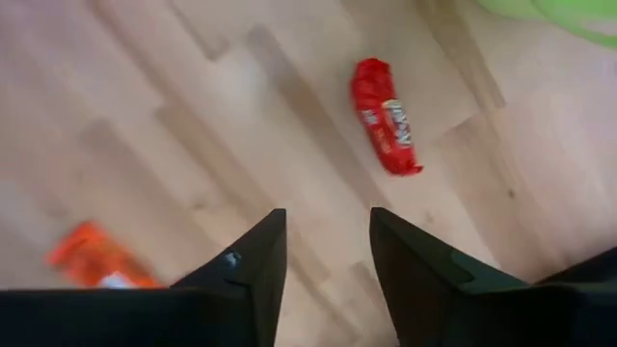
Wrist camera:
Does the red candy appear on the left or right relative to the tool tip?
(1) left
(2) right
Answer:
(2) right
Determine the axial distance between the fingertips and the red candy.
(1) 20 cm
(2) 10 cm
Answer:
(2) 10 cm
